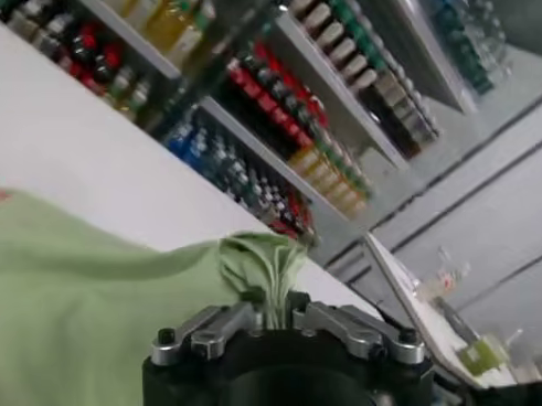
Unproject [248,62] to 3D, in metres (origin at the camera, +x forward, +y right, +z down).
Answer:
(1.198, -0.074, -0.461)

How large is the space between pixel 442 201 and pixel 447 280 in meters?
1.383

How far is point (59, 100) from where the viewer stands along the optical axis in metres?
0.389

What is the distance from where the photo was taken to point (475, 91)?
1531 millimetres

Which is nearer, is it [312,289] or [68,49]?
[312,289]

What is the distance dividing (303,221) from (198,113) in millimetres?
637

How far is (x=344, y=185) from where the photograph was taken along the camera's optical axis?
61.17 inches

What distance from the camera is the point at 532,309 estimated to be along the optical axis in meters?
3.337

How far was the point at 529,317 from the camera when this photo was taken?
339.5 cm

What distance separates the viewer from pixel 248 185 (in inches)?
58.38

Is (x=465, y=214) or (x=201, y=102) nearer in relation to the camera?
(x=201, y=102)

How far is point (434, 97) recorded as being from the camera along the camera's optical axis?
1716mm

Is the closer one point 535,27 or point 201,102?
point 201,102

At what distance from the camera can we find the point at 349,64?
1.314 meters

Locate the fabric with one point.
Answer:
(264, 270)

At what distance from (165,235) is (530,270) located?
356.0cm

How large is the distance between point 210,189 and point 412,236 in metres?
2.477

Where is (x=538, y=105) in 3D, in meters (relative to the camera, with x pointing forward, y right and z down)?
(1.420, 1.005, -0.367)
